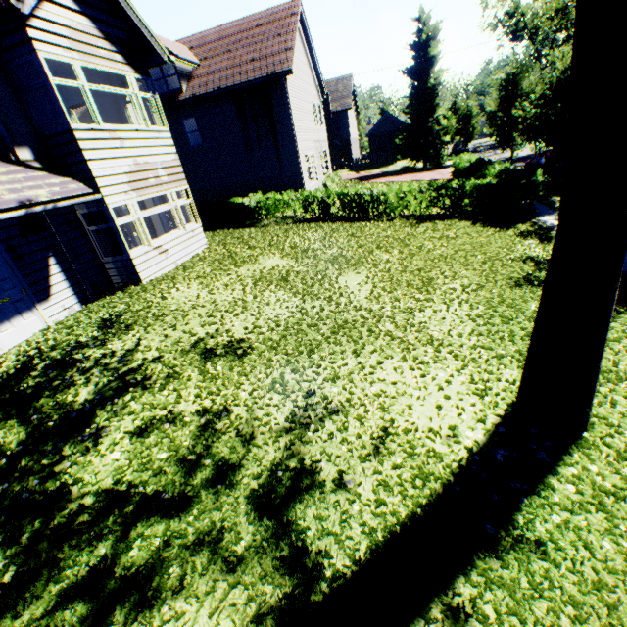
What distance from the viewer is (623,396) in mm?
4770

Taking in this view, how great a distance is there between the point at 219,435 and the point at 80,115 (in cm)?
2770

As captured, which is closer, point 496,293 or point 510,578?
point 510,578

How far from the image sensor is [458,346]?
6.13 meters

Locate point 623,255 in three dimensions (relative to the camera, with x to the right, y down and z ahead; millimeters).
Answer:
(3143, -591, 3178)

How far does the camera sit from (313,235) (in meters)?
13.9

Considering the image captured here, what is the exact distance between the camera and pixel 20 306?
777 centimetres

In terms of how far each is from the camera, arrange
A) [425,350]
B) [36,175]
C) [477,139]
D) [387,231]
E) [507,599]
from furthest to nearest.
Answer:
[477,139], [387,231], [36,175], [425,350], [507,599]

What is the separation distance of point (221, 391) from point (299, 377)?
1335 millimetres

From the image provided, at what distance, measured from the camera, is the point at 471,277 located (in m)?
8.87

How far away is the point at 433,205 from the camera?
15.3m

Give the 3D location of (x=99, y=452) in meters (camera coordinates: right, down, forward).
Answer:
(-3.00, 1.94, 4.39)

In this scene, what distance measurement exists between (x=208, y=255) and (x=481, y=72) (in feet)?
315

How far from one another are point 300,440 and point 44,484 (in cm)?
327

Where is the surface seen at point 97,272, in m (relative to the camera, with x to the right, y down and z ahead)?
(-6.73, -1.27, 9.77)

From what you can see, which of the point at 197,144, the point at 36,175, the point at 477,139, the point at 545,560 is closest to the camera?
the point at 545,560

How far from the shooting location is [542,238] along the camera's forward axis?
11531 millimetres

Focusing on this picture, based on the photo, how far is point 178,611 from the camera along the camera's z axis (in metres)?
2.70

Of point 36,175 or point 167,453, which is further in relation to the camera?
point 36,175

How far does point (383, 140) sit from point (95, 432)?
153 ft

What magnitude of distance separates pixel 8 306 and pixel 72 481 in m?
6.07

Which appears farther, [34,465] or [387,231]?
[387,231]

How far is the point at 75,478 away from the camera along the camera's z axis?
3973mm
